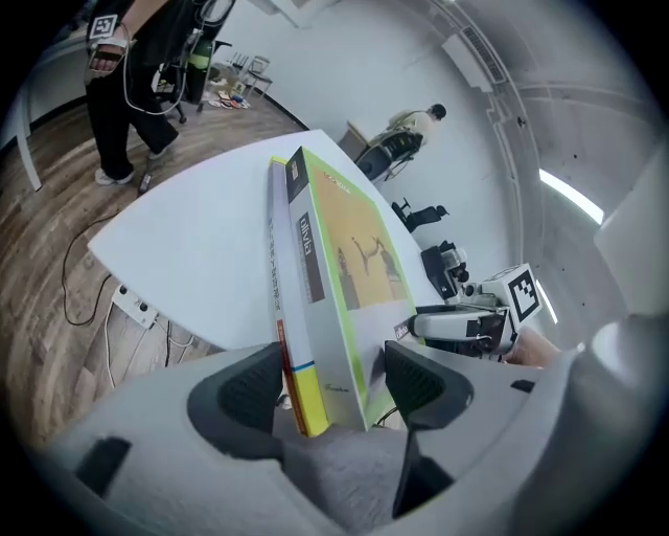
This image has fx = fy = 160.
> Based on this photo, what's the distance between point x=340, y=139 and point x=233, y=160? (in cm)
334 centimetres
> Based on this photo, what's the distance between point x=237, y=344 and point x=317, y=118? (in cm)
363 centimetres
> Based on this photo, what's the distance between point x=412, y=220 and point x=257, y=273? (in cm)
303 centimetres
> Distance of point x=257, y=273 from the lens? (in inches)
4 inches
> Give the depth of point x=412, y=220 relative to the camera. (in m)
2.63 metres
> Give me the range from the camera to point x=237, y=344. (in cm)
8 centimetres
